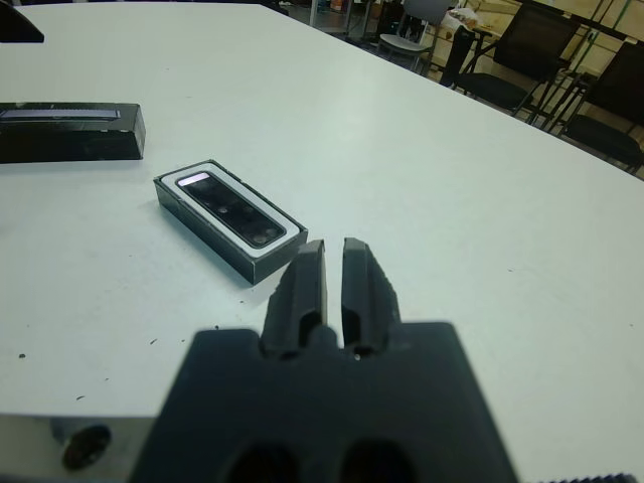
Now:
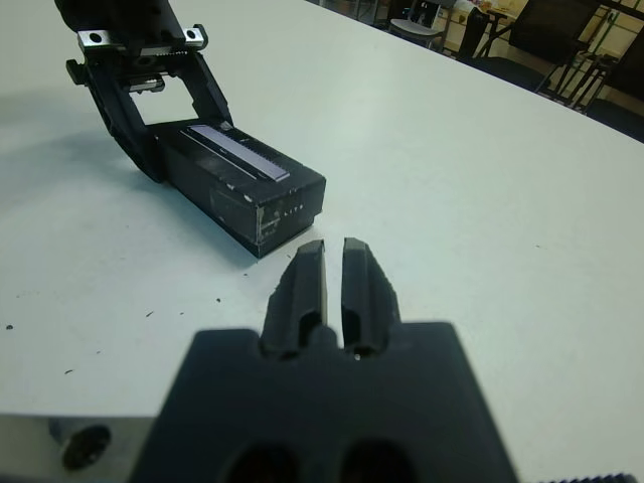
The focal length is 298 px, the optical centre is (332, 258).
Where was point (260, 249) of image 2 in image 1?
[255, 276]
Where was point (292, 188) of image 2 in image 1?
moved
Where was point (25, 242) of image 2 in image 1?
[32, 271]
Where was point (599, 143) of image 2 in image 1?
[572, 167]
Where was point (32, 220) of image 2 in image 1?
[38, 249]
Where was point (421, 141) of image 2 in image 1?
[405, 168]
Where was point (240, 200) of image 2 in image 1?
moved
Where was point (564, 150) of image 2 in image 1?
[538, 175]
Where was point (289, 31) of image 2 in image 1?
[281, 54]
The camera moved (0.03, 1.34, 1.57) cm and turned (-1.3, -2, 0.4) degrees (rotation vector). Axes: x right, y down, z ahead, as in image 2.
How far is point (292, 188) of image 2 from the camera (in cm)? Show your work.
Same point in image 1: it moved, so can't triangulate
Estimated depth: about 16.9 cm
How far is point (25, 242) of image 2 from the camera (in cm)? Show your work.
Same point in image 1: (32, 271)
Lens distortion: too large to triangulate
Estimated depth: about 15.6 cm
